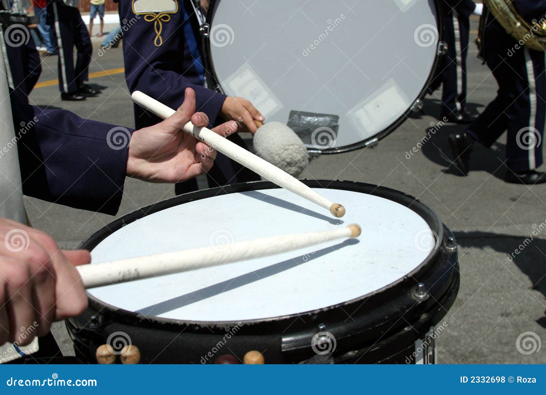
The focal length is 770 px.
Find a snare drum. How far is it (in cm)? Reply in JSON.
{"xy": [277, 286], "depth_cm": 86.7}
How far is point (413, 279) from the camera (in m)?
0.84
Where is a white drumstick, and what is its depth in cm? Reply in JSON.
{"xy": [202, 257], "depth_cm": 78.0}
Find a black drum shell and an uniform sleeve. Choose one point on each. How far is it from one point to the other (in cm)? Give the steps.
Black drum shell: at (293, 333), depth: about 78.6 cm
Uniform sleeve: at (70, 158), depth: about 102.8 cm
Gap in the image plane: about 34.8 cm
Depth gap = 102.8 - 78.6 = 24.2 cm
Straight-line distance = sqrt(gap in the image plane^2 + depth gap^2) = sqrt(34.8^2 + 24.2^2) = 42.4 cm
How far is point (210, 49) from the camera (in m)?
1.33
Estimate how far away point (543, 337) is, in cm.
144.1
